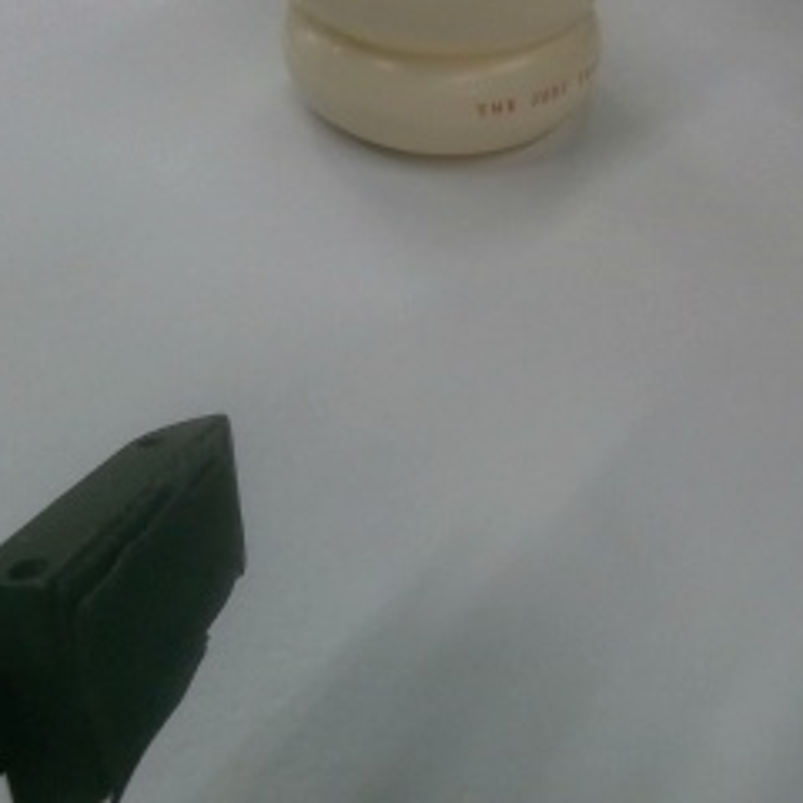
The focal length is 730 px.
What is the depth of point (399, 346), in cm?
18.0
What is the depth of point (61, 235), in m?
0.20
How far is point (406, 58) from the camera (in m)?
0.20
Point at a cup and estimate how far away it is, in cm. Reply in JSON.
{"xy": [443, 78], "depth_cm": 20.1}
